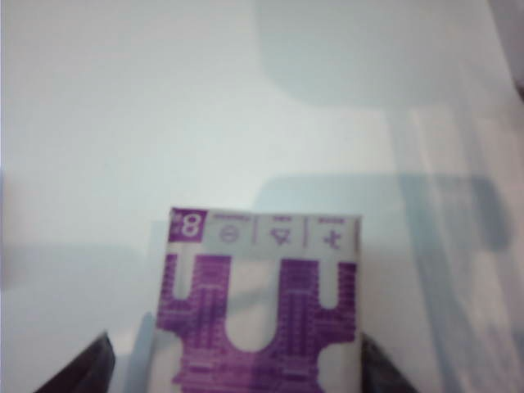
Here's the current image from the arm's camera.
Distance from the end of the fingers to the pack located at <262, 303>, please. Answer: 15 mm
